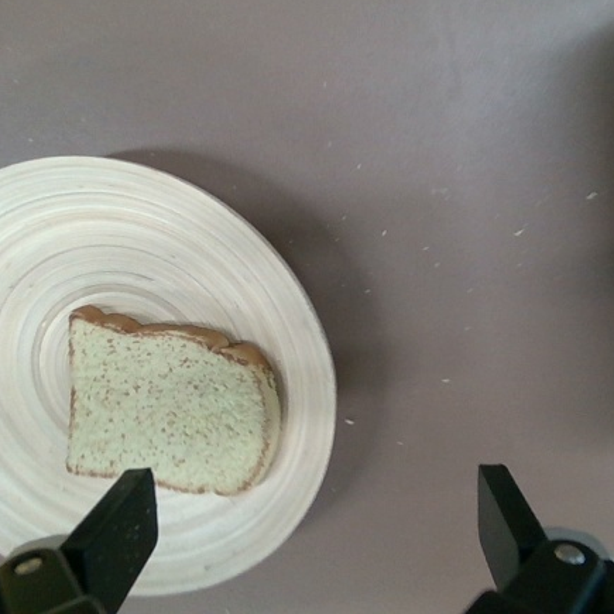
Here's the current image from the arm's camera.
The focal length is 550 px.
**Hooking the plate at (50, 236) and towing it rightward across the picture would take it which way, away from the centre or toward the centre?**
toward the centre

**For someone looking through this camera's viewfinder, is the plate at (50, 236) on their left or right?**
left

